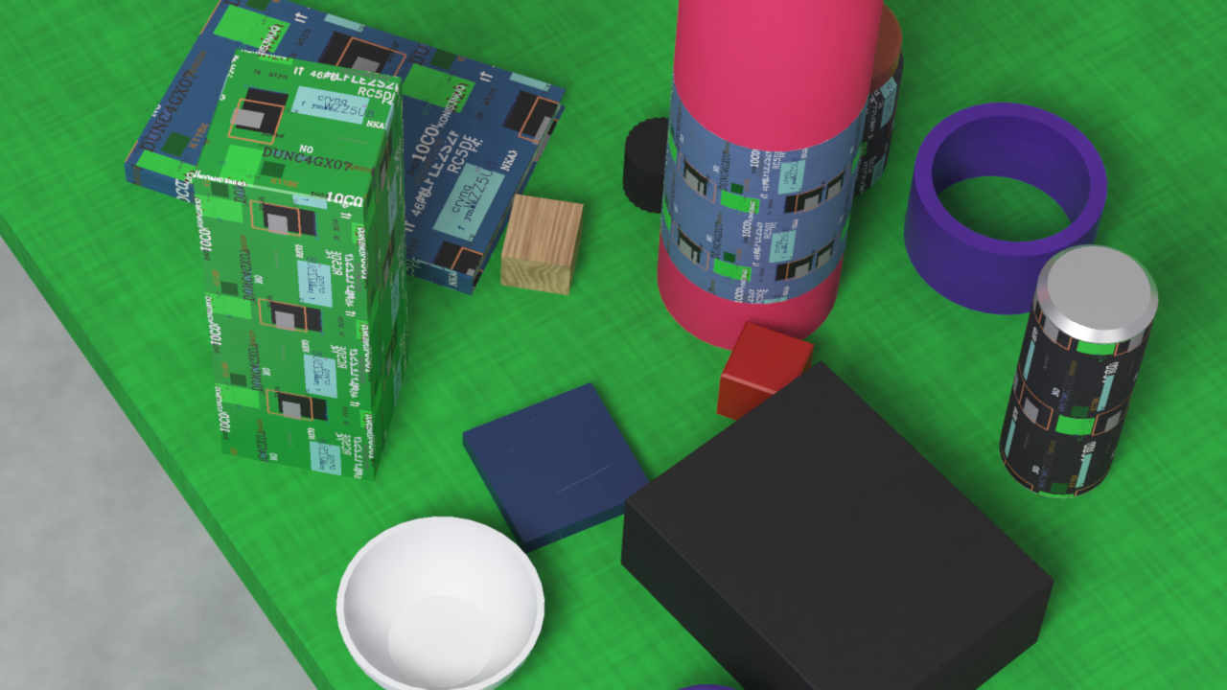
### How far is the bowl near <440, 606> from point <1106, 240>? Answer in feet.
1.3

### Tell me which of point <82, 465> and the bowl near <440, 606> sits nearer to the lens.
bowl near <440, 606>

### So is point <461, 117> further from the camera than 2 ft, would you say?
yes

